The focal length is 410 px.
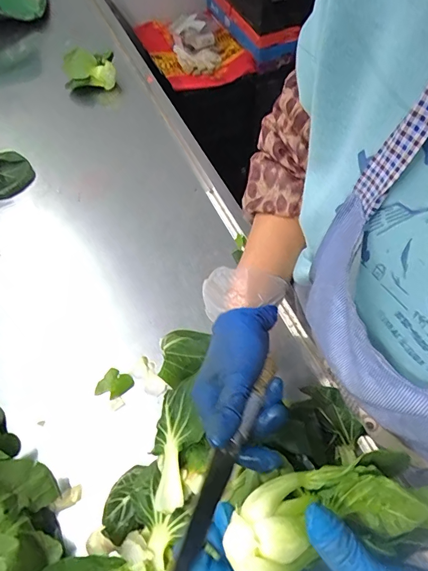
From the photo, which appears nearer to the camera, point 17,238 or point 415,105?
point 415,105

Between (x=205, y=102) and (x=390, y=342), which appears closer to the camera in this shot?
(x=390, y=342)

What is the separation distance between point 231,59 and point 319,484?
129.2 cm

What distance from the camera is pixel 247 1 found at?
3.428 ft

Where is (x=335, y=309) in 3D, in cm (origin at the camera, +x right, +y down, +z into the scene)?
(8.9, 1.7, 29.8)

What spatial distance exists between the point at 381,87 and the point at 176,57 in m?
1.154

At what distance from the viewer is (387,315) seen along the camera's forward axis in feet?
0.854

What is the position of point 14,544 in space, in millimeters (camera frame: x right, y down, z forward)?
(-171, 222, 348)

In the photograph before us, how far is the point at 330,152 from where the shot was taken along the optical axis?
0.972 ft

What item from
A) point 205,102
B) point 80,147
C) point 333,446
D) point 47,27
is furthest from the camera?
point 205,102

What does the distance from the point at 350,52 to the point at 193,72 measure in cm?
107.1

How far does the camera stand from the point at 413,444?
290mm

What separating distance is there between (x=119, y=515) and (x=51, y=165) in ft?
1.878

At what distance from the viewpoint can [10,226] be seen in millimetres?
654

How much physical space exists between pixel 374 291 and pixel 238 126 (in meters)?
1.308

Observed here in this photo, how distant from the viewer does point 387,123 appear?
0.772ft

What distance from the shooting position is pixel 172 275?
574mm

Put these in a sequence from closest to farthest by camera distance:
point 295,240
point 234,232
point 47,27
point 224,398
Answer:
1. point 224,398
2. point 295,240
3. point 234,232
4. point 47,27

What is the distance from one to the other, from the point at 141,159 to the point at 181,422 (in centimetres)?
62.5

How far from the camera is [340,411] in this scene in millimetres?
450

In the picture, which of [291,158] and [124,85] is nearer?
[291,158]

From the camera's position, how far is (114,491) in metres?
0.416

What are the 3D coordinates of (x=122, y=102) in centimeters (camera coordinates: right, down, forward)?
(-18.3, -36.5, 81.0)
